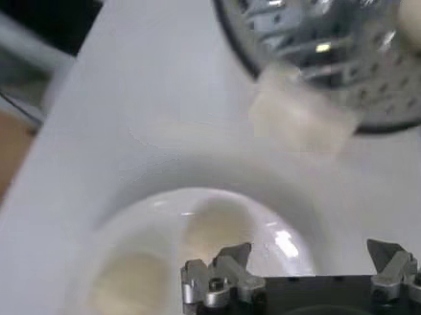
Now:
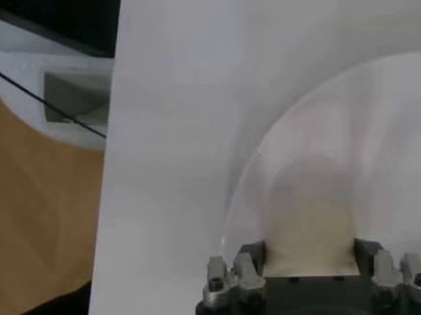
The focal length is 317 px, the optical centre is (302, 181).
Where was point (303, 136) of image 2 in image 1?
[144, 217]
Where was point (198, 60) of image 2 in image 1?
[100, 145]
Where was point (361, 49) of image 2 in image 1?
[205, 172]
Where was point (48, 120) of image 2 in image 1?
out of view
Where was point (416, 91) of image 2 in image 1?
[221, 211]
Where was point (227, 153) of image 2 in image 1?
[98, 209]
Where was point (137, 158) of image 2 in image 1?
[34, 193]
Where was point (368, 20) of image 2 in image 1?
[216, 156]
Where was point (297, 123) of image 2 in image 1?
[143, 209]
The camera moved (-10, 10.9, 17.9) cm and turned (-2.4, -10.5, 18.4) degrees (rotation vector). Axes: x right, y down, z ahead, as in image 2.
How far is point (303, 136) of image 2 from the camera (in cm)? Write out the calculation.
In image 1: (144, 217)
Lens distortion: small
With the camera's turn undone = (144, 217) rotated by (2.4, 10.5, -18.4) degrees = (227, 238)
Parallax in y = 238 - 136 = 102 px
Pixels from centre = 238 - 181 = 57 px
Depth = (focal length * move down - pixels from centre * move ahead) / parallax = (317 * 10.9 - 57 * 17.9) / 102 = (3455.3 - 1020.3) / 102 = 2435 / 102 = 23.9 cm
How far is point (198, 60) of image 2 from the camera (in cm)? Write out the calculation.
In image 1: (100, 145)
Lens distortion: small
With the camera's turn undone = (100, 145) rotated by (2.4, 10.5, -18.4) degrees = (170, 187)
Parallax in y = 187 - 60 = 127 px
Pixels from centre = 187 - 181 = 6 px
Depth = (focal length * move down - pixels from centre * move ahead) / parallax = (317 * 10.9 - 6 * 17.9) / 127 = (3455.3 - 107.4) / 127 = 3347.9 / 127 = 26.4 cm
